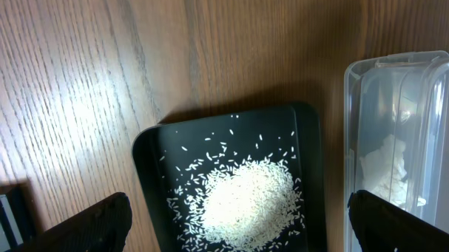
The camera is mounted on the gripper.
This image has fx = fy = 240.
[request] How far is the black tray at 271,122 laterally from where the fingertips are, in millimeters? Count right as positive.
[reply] 38
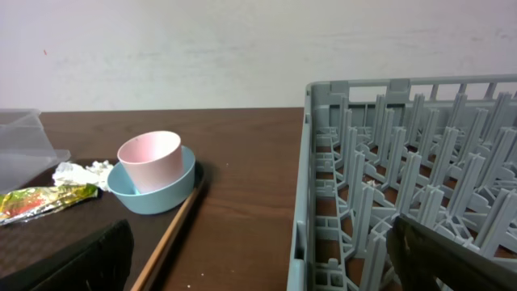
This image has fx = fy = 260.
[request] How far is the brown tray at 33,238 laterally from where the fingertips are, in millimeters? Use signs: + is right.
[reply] -283
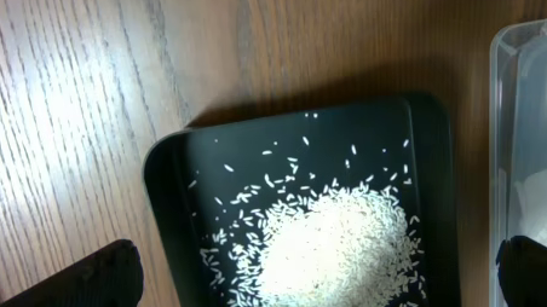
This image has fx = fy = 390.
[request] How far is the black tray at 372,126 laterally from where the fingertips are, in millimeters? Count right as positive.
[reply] 39
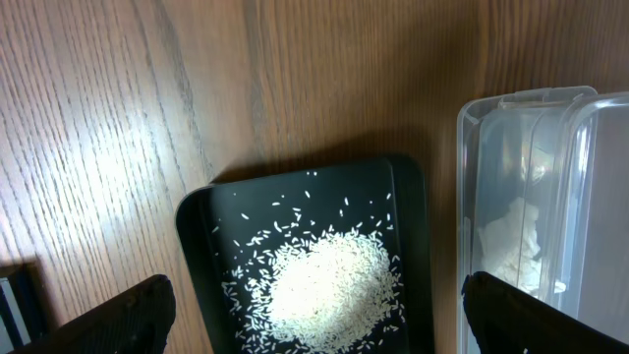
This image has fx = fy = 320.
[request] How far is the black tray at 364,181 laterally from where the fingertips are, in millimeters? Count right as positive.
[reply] 42
